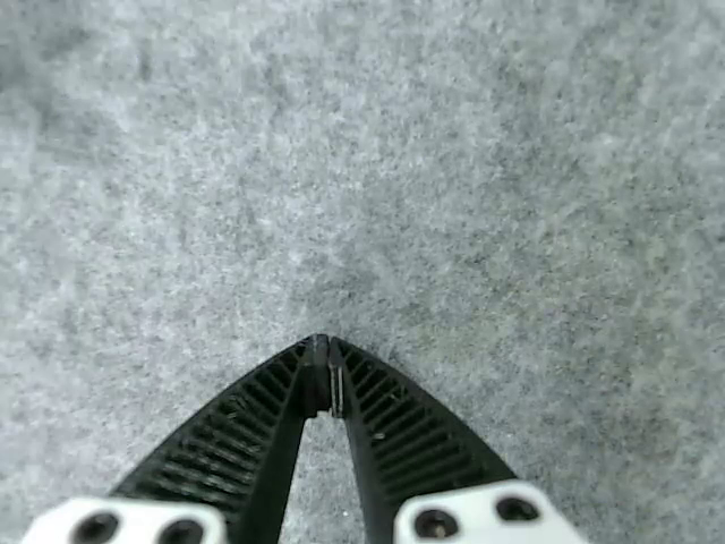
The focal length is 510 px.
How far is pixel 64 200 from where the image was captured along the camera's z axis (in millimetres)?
131

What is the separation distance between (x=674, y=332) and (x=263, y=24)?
132 mm

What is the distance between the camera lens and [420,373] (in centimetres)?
13.8

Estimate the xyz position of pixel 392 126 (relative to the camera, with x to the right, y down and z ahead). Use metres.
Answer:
(0.011, -0.035, 0.128)

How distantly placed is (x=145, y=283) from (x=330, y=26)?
80mm

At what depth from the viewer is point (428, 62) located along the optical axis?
12.6 centimetres

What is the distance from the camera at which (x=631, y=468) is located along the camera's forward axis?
5.61 inches

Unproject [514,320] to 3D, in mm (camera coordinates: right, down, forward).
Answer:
(44, 14, 136)

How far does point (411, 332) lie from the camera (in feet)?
0.446

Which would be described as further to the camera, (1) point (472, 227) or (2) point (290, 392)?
(1) point (472, 227)

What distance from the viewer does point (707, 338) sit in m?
0.137

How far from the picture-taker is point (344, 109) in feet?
0.419

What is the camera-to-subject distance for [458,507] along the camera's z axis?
0.073 m

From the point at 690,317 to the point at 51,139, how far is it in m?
0.171

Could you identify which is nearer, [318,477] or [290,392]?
[290,392]

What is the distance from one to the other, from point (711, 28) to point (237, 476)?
0.485 ft

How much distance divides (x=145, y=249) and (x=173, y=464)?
0.064m

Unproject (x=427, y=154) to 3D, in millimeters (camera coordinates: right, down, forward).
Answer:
(20, -28, 129)

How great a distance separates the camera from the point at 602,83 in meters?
0.127

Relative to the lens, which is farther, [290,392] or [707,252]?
[707,252]

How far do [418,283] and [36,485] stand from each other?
0.119 m
